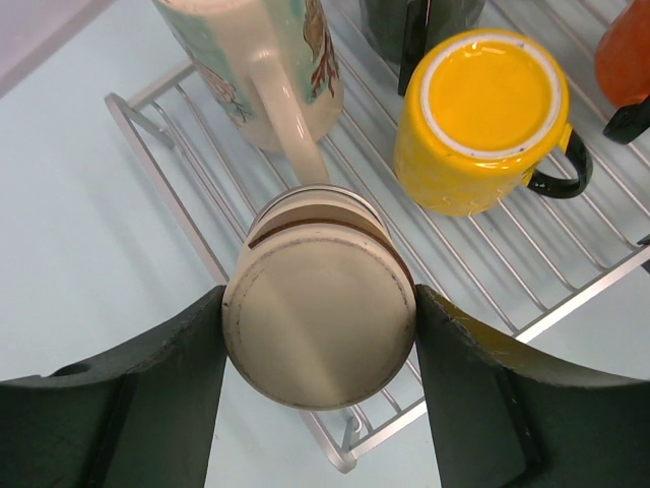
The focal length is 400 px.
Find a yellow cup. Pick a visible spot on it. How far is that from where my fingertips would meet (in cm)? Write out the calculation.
Where the fingertips would meet: pixel (323, 294), depth ≈ 14.9 cm
Yellow cup: pixel (485, 101), depth ≈ 20.7 cm
Ahead = object depth − fingertip depth = 20.7 − 14.9 = 5.8 cm
Right of the fingertips ≈ 8.4 cm
Down from the fingertips ≈ -9.4 cm
Distance = √(ahead² + right² + down²) = √(5.8² + 8.4² + (-9.4)²) = 13.9 cm
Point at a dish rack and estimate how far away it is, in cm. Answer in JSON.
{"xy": [522, 263], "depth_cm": 30.9}
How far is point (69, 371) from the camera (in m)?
0.074
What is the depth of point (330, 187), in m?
0.168
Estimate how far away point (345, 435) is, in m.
0.280
